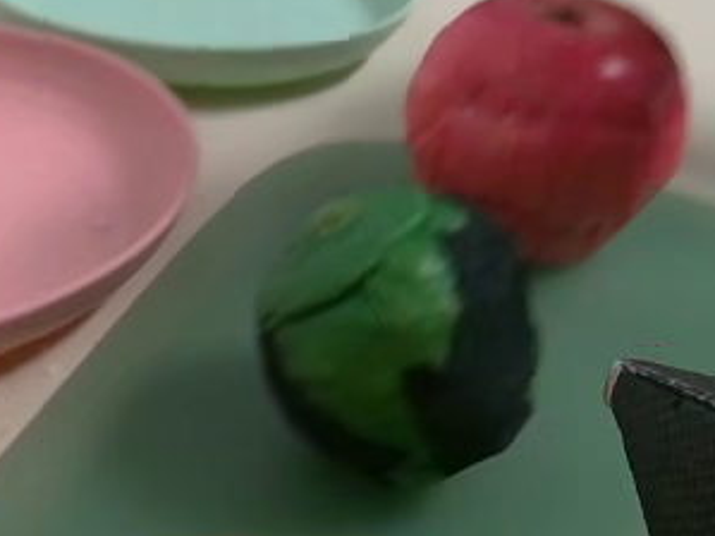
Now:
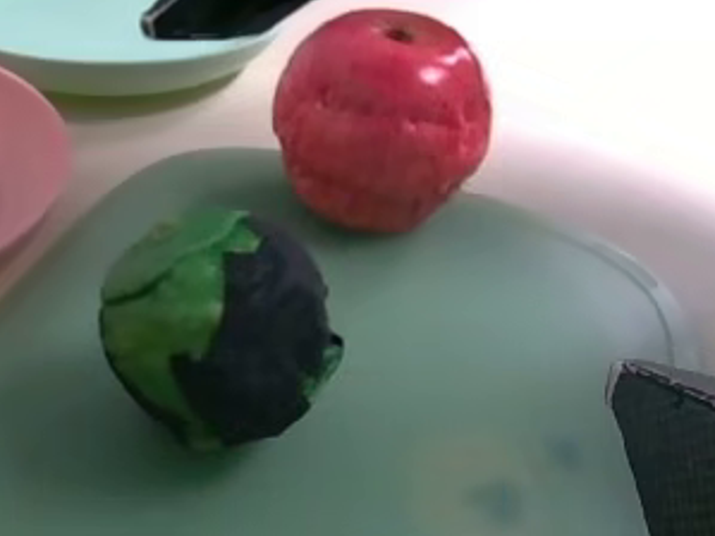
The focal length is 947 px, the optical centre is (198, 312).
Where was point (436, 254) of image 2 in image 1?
[635, 258]
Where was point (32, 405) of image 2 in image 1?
[173, 447]
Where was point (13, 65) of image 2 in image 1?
[127, 54]
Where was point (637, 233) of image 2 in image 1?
out of view
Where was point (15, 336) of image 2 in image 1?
[146, 361]
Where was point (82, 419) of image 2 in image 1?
[236, 465]
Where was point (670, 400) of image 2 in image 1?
on the gripper
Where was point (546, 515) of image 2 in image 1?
out of view
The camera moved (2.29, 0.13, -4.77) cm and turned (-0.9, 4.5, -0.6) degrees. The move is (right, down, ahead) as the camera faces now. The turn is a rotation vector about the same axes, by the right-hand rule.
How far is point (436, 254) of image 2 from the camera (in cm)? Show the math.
Same point in image 1: (635, 258)
Lens distortion: small
Without the rotation = (635, 258) rotated by (0.9, -4.5, 0.6) degrees = (549, 249)
Shift in x = 549 − 436 = 113 px
Pixels from centre = 549 − 198 = 351 px
Depth = (focal length × move right − pixels from centre × move ahead) / shift = (947 × 2.29 − 351 × (-4.77)) / 113 = (2168.63 − (-1674.27)) / 113 = 3842.9 / 113 = 34.0 cm
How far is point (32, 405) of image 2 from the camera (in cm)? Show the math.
Same point in image 1: (173, 447)
Lens distortion: small
Without the rotation = (173, 447) rotated by (0.9, -4.5, 0.6) degrees = (97, 432)
Shift in x = 97 − 32 = 65 px
Pixels from centre = 97 − 198 = -101 px
Depth = (focal length × move right − pixels from centre × move ahead) / shift = (947 × 2.29 − (-101) × (-4.77)) / 65 = (2168.63 − 481.77) / 65 = 1686.86 / 65 = 26.0 cm
